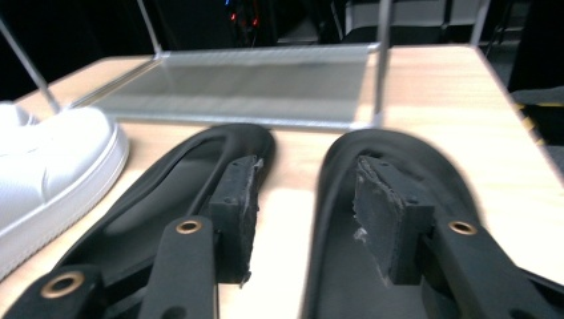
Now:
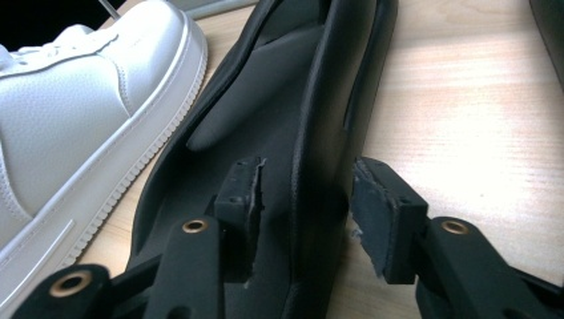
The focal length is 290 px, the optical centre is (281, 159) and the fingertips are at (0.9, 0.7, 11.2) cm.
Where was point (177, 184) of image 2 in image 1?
[84, 260]
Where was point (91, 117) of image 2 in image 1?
[7, 200]
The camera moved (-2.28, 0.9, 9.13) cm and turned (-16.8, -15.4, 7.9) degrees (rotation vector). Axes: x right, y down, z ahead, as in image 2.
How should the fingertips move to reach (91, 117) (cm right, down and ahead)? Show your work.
Match in image 1: (7, 200)
Lens distortion: small
With the camera's turn undone = (7, 200) rotated by (16.8, 15.4, -7.9) degrees = (130, 140)
Shift in x = 130 - 91 = 39 px
Pixels from centre = 130 - 281 = -151 px
Depth = (focal length * move right - pixels from centre * move ahead) / shift = (290 * (-2.28) - (-151) * 9.13) / 39 = (-661.2 - (-1378.63)) / 39 = 717.43 / 39 = 18.4 cm
Right of the camera = (x - centre x) * depth / focal length = (91 - 281) * 18.4 / 290 = -12.1 cm
Down from the camera = (y - centre y) * depth / focal length = (117 - 159) * 18.4 / 290 = -2.7 cm
Offset = (right, down, depth) - fingertips = (-12.1, -2.7, 18.4) - (0.9, 0.7, 11.2) = (-13.0, -3.4, 7.2) cm
Between the fingers? no
